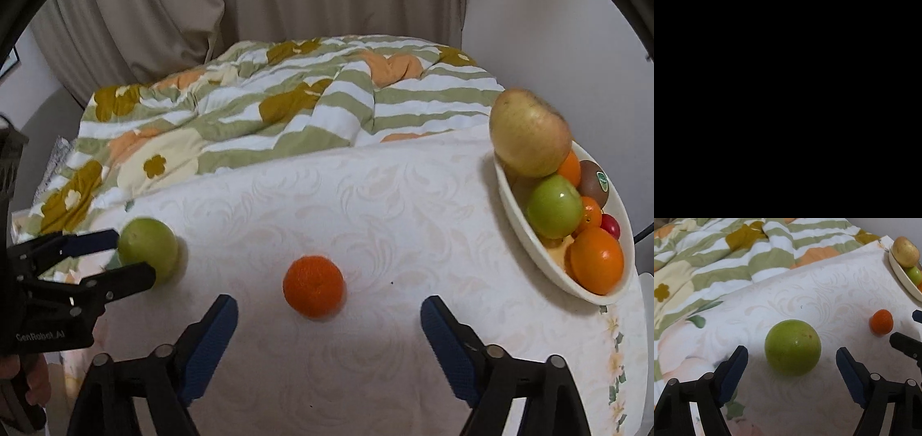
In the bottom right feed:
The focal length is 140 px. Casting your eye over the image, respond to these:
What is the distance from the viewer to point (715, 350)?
0.142m

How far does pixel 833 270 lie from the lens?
0.211 m

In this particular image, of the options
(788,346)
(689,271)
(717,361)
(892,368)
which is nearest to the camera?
(788,346)

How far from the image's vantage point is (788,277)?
0.651 ft

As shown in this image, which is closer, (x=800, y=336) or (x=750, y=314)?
(x=800, y=336)

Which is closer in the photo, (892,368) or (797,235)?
(892,368)

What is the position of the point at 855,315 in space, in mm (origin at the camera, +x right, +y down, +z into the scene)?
(97, -14, 183)

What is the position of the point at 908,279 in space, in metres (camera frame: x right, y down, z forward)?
(0.251, -0.090, 0.196)

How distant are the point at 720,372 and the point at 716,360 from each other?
0.075 meters

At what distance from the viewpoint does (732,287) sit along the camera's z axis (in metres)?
0.365

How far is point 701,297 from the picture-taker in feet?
1.163

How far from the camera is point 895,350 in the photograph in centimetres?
17.0

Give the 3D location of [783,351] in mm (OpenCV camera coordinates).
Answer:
(-4, 19, 108)

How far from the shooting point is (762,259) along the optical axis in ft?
1.180

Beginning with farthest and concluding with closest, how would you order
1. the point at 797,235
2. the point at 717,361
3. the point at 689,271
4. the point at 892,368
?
the point at 797,235, the point at 689,271, the point at 892,368, the point at 717,361

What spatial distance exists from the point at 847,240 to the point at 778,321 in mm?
553

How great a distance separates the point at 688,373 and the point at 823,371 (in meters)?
0.158

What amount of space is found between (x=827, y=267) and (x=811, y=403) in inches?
8.08

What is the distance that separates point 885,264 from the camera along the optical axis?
0.251 meters

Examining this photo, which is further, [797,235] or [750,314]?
[797,235]

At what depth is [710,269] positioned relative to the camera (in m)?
0.393

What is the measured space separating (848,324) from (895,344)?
0.234 feet

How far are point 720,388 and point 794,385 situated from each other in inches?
3.60
